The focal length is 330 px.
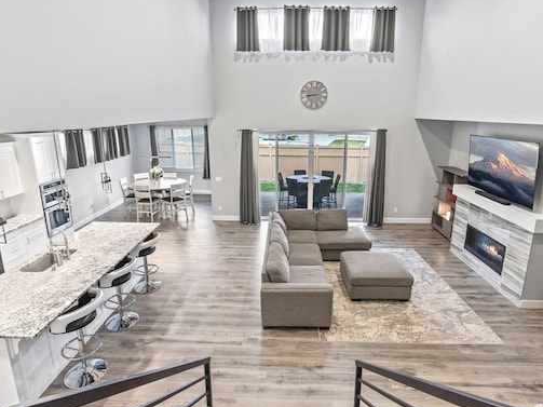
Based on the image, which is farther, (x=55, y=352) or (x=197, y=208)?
(x=197, y=208)

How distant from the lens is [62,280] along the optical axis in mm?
3600

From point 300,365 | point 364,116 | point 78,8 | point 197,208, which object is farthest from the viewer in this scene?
point 197,208

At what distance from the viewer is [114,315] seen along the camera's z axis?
15.5 ft

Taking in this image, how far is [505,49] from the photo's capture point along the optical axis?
4.71 m

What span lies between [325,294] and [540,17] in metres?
4.31

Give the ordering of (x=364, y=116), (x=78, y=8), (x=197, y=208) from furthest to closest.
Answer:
(x=197, y=208) > (x=364, y=116) > (x=78, y=8)

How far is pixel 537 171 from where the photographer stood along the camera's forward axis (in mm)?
4841

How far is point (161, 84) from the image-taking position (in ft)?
16.8

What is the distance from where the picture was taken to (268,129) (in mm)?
8231

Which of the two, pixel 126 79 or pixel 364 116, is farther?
pixel 364 116

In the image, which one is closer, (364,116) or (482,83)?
(482,83)

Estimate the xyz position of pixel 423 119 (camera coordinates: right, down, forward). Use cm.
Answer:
(359, -200, 791)

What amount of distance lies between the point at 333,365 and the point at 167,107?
445cm

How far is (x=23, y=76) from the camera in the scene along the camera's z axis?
8.82 ft

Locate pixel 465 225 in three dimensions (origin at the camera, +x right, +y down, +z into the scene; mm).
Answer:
(3769, 415, 6530)

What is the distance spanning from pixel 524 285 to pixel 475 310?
794 millimetres

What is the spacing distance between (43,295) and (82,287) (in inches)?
13.5

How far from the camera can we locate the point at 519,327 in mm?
4573

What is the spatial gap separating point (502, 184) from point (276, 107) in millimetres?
4905

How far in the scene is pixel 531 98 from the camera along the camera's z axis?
4.31 metres

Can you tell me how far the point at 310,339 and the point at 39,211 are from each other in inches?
208

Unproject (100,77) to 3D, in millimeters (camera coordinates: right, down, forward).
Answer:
(-1898, -1407, 3677)
